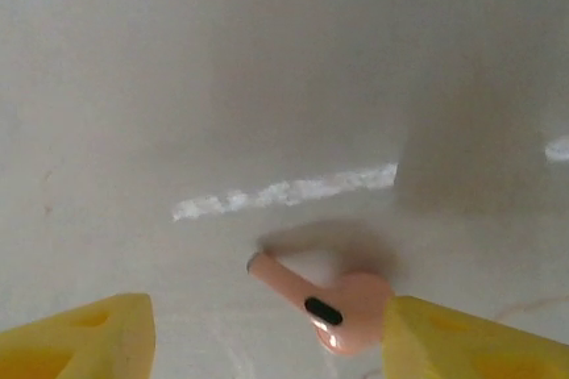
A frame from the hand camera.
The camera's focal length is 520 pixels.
From the fingertips, the distance to the pink earbud at (x=329, y=307) comes to 1.7cm.
